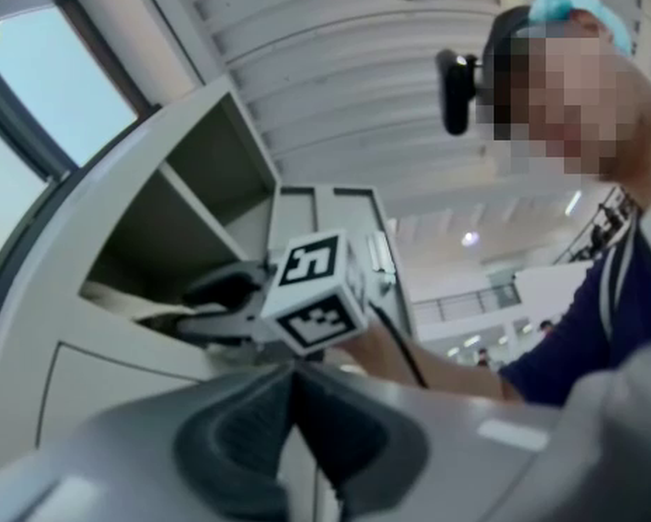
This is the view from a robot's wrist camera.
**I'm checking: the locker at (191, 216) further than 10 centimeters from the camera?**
yep

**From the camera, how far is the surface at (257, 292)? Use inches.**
About 8.0 inches.

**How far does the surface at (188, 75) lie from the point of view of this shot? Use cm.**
I'd say 71.1 centimeters.

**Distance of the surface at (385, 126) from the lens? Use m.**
About 1.386 meters.

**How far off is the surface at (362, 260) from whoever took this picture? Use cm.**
The surface at (362, 260) sits about 41.3 centimeters away.

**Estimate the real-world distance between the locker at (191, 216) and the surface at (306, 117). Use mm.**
Best guess: 1374 millimeters.

